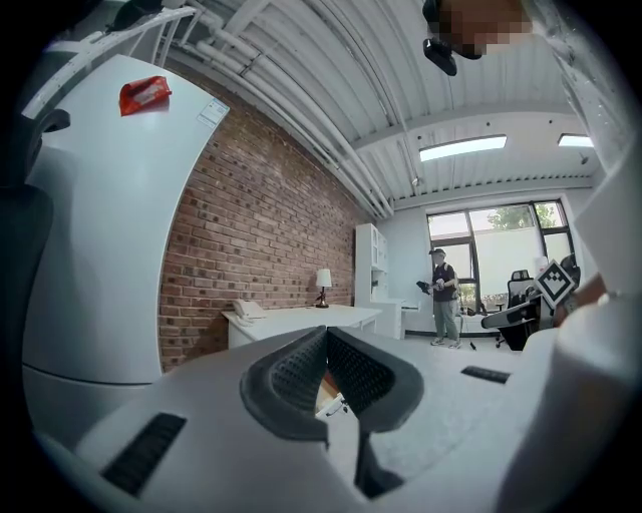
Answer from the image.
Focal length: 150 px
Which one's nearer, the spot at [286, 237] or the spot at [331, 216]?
The spot at [286, 237].
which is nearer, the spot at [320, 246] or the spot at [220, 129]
The spot at [220, 129].
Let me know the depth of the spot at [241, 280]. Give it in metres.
Around 0.9 m.
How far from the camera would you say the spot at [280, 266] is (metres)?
Around 1.2 m.
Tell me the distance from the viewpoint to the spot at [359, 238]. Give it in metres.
Around 2.2 m.
